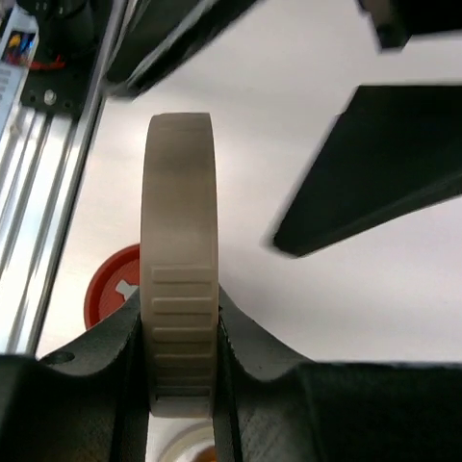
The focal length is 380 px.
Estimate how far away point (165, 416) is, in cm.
11.2
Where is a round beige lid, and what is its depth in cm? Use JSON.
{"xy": [180, 221], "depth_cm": 10.0}
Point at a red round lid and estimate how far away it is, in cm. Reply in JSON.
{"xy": [111, 289], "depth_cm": 32.3}
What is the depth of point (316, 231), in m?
0.129
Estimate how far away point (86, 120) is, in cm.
42.8
